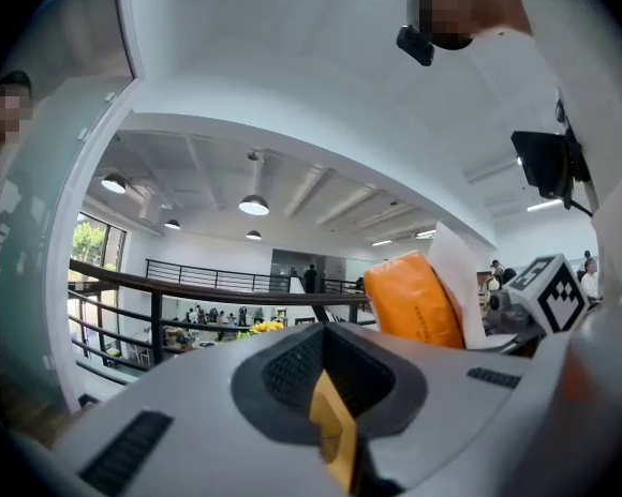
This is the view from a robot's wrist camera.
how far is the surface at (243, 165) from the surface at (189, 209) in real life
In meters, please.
Approx. 3.323 m

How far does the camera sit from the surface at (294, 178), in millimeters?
Approx. 4075 mm

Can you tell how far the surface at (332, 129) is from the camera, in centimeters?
Approx. 123.0 cm

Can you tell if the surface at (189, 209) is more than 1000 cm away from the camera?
No

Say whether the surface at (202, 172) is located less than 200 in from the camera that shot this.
Yes

